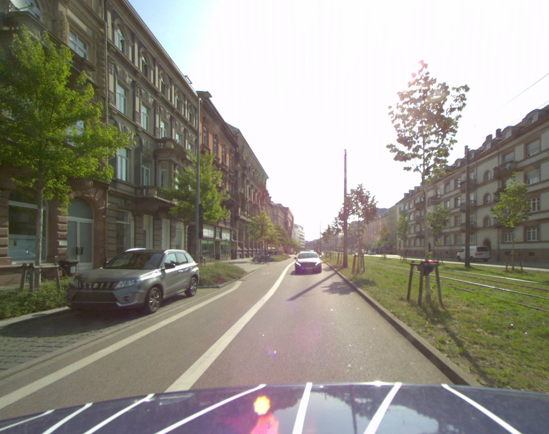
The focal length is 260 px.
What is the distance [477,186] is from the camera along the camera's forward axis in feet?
118

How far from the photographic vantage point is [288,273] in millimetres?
18477

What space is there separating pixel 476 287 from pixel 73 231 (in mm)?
19225

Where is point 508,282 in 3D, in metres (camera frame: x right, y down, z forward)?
(11.60, 3.17, 11.29)

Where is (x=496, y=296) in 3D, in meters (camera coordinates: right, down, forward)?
(7.82, 2.75, 8.01)

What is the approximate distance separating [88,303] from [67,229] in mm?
10083

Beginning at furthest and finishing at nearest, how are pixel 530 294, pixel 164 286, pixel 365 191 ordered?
pixel 365 191, pixel 530 294, pixel 164 286

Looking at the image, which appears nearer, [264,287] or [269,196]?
[264,287]

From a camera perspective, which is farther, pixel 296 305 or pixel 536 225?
pixel 536 225

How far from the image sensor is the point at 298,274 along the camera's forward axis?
1747cm

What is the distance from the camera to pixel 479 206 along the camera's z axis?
115 feet

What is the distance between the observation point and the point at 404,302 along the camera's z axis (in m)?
6.96

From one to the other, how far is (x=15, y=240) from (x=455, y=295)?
17.1 m

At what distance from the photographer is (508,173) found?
2959 cm

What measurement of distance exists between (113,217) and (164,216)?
4327mm

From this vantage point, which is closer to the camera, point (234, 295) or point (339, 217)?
point (234, 295)

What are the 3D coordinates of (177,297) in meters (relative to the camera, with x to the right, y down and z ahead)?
(-2.84, 2.47, 8.17)

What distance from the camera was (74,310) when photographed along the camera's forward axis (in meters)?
6.14

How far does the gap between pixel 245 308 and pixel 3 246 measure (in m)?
9.86

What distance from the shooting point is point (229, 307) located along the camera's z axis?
7967mm

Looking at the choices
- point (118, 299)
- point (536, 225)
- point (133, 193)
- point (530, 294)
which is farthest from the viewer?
point (536, 225)

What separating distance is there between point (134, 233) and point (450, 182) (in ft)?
159

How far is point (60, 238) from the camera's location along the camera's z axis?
13400 millimetres
